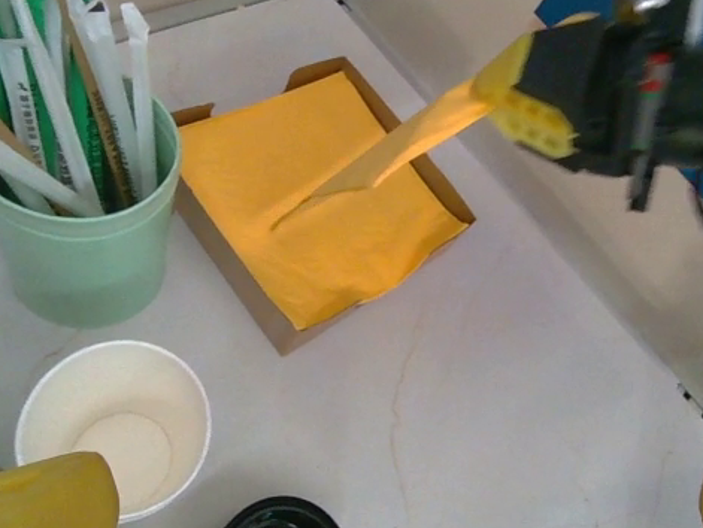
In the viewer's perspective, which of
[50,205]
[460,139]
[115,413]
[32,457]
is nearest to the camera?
[32,457]

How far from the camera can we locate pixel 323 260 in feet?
1.564

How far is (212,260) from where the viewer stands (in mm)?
490

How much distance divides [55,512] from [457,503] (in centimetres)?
43.2

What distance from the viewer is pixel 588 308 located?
0.605 meters

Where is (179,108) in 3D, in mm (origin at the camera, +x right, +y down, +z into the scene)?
(-157, -144, 553)

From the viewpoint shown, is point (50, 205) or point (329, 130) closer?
point (50, 205)

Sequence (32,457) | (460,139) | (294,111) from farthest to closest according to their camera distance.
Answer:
1. (460,139)
2. (294,111)
3. (32,457)

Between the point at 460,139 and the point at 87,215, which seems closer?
the point at 87,215

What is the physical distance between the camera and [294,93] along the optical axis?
542 millimetres

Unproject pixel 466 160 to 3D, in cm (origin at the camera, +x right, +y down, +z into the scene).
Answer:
(12.8, -11.5, 64.3)

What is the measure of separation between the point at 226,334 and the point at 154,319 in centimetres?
5.4

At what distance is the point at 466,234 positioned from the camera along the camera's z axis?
1.950 ft

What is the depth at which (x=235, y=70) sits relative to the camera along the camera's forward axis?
594mm

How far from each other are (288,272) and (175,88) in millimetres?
232

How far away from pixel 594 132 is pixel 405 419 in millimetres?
299

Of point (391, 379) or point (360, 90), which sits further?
point (360, 90)

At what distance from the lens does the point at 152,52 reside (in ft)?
1.876

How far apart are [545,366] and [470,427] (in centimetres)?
10.9

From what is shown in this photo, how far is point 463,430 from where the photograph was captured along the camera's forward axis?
1.625 feet

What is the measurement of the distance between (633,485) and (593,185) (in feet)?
1.026

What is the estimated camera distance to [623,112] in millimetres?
244

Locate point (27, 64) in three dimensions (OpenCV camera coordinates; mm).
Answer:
(-165, -102, 310)
